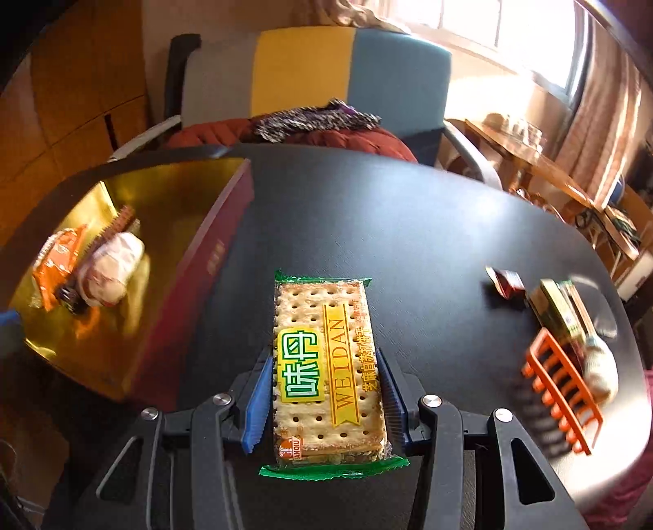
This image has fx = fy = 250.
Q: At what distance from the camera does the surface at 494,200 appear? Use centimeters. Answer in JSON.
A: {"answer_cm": 36.1}
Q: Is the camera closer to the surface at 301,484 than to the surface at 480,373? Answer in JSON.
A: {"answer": true}
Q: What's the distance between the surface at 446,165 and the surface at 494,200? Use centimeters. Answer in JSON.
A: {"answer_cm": 93.5}
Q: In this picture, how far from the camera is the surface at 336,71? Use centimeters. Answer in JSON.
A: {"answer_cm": 66.9}
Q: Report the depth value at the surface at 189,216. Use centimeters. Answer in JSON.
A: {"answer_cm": 26.9}
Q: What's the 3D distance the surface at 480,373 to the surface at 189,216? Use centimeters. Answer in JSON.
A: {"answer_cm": 35.0}
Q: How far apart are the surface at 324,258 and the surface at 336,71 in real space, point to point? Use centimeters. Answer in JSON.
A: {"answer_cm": 87.0}
